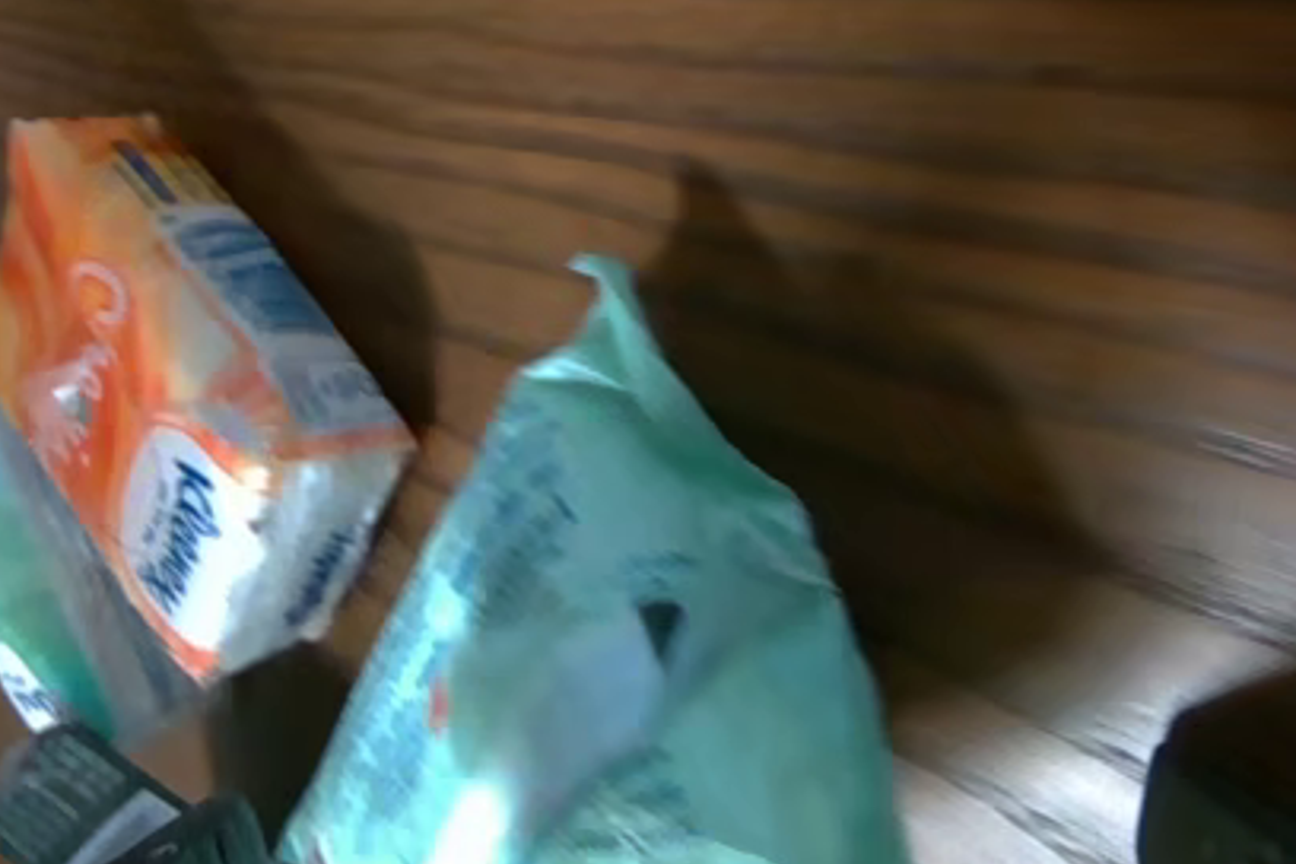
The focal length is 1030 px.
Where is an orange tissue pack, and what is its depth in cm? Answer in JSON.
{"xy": [198, 408], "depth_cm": 12.9}
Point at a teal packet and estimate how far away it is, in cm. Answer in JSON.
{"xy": [595, 824], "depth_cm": 9.3}
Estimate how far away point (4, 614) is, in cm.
18.6
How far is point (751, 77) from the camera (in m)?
0.10
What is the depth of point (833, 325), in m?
0.10
